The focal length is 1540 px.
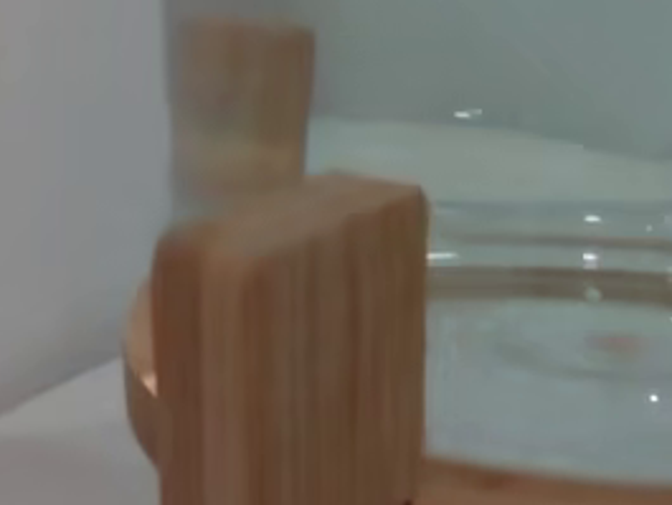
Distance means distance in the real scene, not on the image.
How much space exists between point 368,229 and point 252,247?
0.018 meters

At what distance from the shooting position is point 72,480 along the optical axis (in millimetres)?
429

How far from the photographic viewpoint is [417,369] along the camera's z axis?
19.0 cm

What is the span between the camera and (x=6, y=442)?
452 millimetres

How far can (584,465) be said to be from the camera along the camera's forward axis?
0.200m

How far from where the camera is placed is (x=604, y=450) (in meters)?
0.203

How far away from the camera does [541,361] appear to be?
0.745ft

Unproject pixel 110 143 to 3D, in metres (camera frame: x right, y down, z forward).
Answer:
(-0.071, -0.035, 0.498)

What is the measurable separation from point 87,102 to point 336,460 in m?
0.324

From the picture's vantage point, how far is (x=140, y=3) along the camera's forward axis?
49.6 centimetres

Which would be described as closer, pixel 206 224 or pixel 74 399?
pixel 206 224

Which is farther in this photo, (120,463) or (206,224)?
(120,463)

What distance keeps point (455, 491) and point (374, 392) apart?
0.070 feet

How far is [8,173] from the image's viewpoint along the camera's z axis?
0.467 meters

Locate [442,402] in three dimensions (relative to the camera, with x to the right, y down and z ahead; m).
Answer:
(0.015, 0.021, 0.215)

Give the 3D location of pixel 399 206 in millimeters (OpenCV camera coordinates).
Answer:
(7, -5, 180)

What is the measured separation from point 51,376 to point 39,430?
0.041 meters

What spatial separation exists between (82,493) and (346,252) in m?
0.264

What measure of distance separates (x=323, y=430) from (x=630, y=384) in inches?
2.47

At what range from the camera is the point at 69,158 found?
0.485 m
